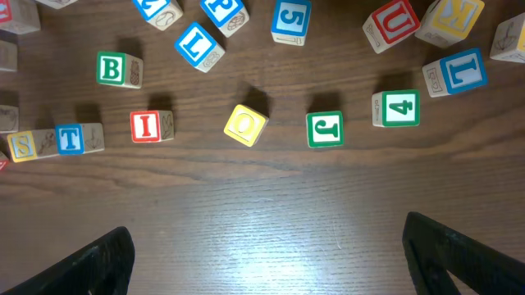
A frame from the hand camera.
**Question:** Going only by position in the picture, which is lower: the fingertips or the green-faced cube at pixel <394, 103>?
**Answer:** The fingertips are lower in the picture.

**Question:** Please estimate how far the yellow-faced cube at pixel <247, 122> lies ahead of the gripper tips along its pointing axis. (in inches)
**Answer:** 6.1 in more.

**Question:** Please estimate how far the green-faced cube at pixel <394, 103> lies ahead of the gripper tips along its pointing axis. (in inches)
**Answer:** 5.7 in more.

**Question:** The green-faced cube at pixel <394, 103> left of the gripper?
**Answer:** No.

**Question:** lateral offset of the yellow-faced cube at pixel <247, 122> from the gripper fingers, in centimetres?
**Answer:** From here, 1.2 cm to the left.

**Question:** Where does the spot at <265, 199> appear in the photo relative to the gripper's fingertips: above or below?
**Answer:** In the photo, the spot at <265, 199> is above the gripper's fingertips.

